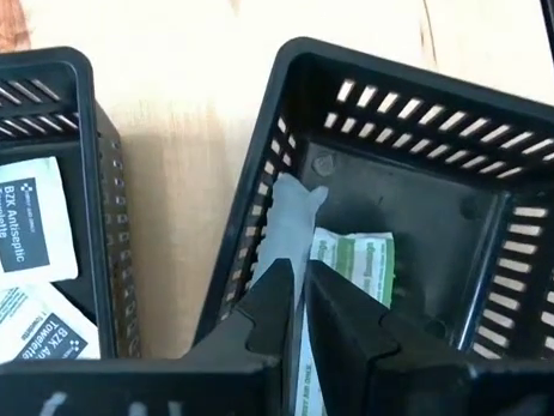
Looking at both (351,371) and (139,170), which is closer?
(351,371)

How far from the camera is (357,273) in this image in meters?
0.158

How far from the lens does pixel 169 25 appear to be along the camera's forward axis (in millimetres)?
167

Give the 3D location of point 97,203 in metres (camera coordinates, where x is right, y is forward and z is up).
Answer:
(-0.055, 0.118, 0.001)

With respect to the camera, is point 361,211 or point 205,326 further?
point 361,211

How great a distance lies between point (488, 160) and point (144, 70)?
0.145 meters

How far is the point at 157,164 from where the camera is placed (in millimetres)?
167

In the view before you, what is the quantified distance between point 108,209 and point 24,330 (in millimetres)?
82

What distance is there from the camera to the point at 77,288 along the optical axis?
165mm

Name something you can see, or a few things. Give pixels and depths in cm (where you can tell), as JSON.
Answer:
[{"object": "green packet", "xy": [354, 264], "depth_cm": 15.8}, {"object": "black mesh tray", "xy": [443, 174]}]

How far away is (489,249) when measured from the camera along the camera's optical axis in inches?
6.49

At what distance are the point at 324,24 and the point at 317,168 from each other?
0.062m

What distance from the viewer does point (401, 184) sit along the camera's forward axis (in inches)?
6.53

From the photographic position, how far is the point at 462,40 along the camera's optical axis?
168 millimetres

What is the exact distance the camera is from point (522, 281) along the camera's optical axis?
0.494 ft

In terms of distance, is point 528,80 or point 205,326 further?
point 528,80

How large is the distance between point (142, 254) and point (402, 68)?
0.409 ft

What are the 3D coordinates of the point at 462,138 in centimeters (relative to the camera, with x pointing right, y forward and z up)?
(6.4, 13.5, 2.4)
